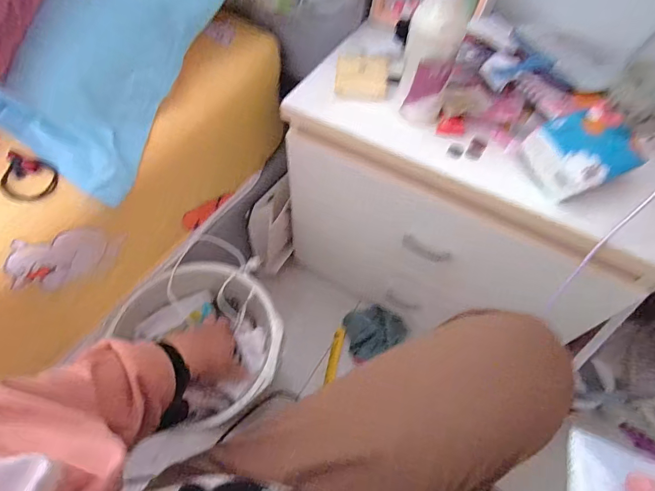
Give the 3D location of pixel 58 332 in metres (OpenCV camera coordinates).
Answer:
(-0.355, 0.115, 0.516)

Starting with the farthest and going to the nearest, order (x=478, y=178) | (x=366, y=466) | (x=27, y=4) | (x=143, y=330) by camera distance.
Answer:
(x=143, y=330)
(x=478, y=178)
(x=27, y=4)
(x=366, y=466)

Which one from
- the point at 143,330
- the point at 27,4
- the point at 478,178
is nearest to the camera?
the point at 27,4

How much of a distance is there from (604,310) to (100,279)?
0.665 metres

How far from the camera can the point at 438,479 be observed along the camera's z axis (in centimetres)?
35.4

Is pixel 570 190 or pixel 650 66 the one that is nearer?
pixel 570 190

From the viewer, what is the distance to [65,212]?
0.437m

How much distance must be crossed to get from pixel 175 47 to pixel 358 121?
27.0 centimetres

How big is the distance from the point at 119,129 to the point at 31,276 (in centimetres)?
19.6

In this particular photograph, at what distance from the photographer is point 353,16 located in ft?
1.982

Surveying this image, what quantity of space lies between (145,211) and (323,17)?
38.1 cm

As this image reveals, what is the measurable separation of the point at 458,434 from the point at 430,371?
5.8cm

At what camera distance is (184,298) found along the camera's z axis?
643 mm

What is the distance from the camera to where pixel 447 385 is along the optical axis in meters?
0.368

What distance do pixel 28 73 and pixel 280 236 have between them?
448 millimetres

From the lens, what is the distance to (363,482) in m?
0.352

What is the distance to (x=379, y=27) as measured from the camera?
0.654m

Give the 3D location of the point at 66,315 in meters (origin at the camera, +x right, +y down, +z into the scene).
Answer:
(-0.344, 0.092, 0.516)

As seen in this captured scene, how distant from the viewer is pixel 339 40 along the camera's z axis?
2.012 feet

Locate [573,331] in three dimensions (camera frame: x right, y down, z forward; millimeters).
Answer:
(327, 114, 521)

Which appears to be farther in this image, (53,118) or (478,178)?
(478,178)

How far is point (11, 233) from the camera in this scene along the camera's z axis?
16.48 inches

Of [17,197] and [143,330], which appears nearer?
[17,197]
